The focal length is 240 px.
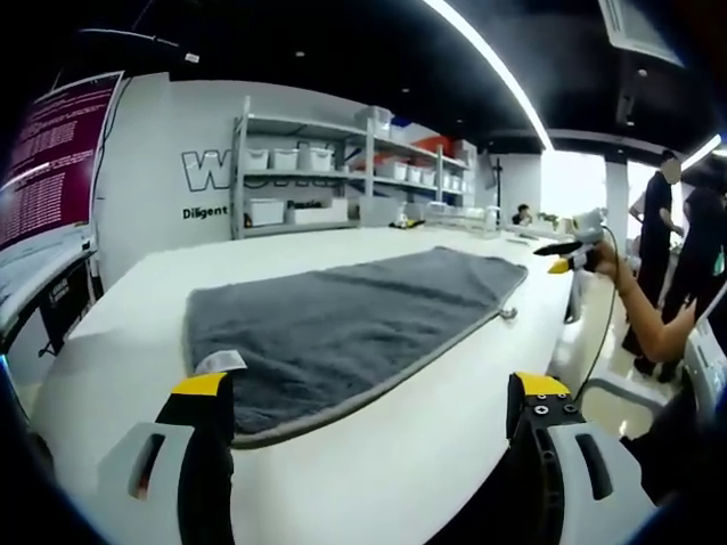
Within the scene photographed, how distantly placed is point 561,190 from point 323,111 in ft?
18.214

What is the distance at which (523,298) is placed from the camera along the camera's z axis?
35.9cm

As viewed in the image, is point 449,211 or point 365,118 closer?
point 449,211

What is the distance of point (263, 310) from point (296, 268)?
0.237 m

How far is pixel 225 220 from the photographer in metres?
2.361

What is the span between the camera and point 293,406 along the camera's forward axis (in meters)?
0.152

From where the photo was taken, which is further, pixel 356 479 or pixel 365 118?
pixel 365 118

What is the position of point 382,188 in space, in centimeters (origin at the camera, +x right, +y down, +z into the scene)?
(29.8, -134.3, 371.9)

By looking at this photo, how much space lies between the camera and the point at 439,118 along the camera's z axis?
3718 millimetres

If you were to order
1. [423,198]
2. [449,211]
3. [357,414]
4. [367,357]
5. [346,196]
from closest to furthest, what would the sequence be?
[357,414] < [367,357] < [449,211] < [346,196] < [423,198]

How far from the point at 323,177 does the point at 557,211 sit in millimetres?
5415

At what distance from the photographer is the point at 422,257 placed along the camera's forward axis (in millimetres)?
638

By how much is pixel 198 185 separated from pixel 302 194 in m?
1.323

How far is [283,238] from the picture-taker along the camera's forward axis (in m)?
1.043

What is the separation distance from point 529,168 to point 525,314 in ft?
21.849

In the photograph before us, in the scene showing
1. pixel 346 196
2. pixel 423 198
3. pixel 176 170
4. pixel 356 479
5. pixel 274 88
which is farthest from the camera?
pixel 423 198

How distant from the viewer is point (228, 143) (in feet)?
7.043

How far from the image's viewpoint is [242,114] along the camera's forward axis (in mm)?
2135

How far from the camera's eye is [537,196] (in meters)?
4.751

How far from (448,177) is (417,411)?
437.1 cm

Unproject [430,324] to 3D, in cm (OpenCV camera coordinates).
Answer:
(7.9, 6.2, 27.8)

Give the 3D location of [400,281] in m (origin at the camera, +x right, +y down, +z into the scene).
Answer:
(0.064, 0.015, 0.419)

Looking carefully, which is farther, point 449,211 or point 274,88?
point 274,88
